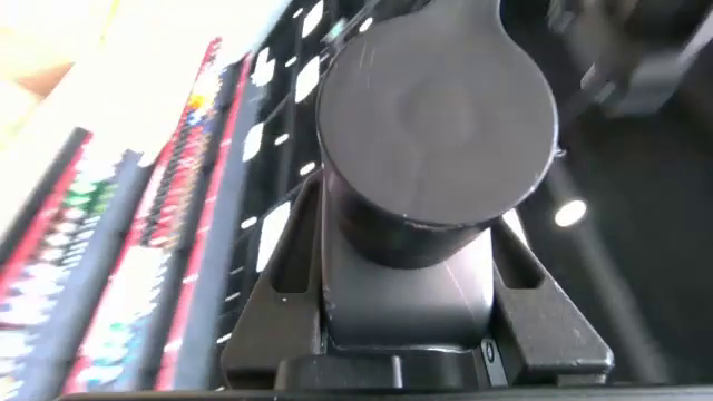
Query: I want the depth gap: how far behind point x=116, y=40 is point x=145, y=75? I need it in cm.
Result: around 22.5 centimetres
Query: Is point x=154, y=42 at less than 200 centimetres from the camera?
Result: yes
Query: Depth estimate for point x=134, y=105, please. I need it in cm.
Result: around 88.1 centimetres
